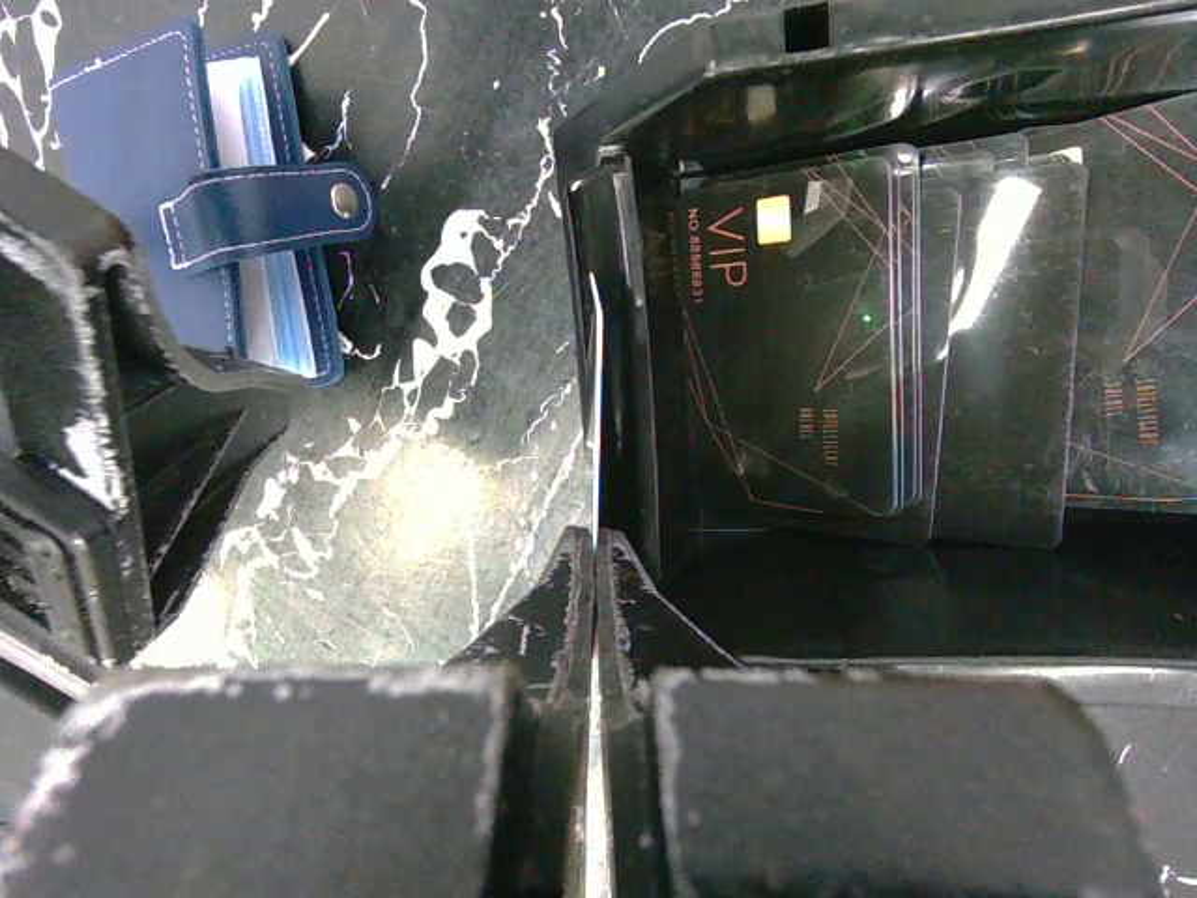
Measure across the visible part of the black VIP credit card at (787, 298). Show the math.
Actual size ≈ 8.5 cm
Edge pixels: (783, 172), (796, 510)
Size in the image = √((796 - 783)² + (510 - 172)²) = 338 px
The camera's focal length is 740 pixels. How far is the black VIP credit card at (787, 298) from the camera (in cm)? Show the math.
Depth = focal length · actual size / size in the image = 740 · 8.5 / 338 = 18.6 cm
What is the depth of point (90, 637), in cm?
13.4
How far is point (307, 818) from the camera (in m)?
0.03
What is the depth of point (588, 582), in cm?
11.3
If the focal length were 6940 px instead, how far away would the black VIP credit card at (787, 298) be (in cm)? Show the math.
Depth = focal length · actual size / size in the image = 6940 · 8.5 / 338 = 174.5 cm
